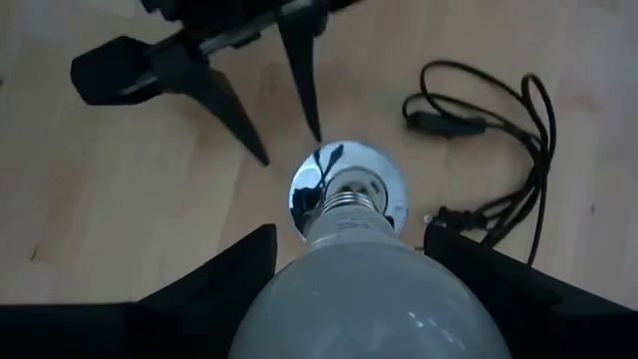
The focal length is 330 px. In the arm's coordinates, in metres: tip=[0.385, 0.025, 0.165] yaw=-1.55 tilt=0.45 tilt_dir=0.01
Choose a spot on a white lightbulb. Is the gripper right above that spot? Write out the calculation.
White lightbulb: pixel (364, 290)
Going straight down, the gripper lands at: (351, 236)
Gap right in the picture ≈ -0.002 m
Gap up in the picture ≈ -0.006 m
Picture right, in the arm's axes = (cos(yaw), sin(yaw)) = (cos(-1.55), sin(-1.55)) = (0.021, -1.000)
Picture up, in the arm's axes = (-sin(yaw), cos(yaw)) = (1.000, 0.021)
Move = gap right × picture right + gap up × picture up = -0.002 × (0.021, -1.000) + (-0.006) × (1.000, 0.021) = (-0.006, 0.002) m
Goal = tip + move = (0.385, 0.025) + (-0.006, 0.002) = (0.379, 0.027) m
Distance to move = √((-0.006)² + 0.002²) = 0.006 m
Lined up (within 0.02 m)? 0.006 < 0.02, so yes
